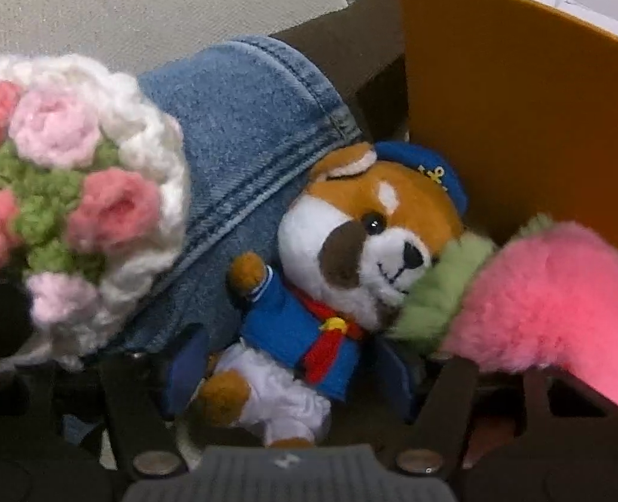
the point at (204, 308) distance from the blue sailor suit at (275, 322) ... 23 mm.
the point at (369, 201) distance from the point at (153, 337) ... 78 mm.
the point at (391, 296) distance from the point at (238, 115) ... 73 mm.
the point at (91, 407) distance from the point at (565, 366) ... 107 mm.
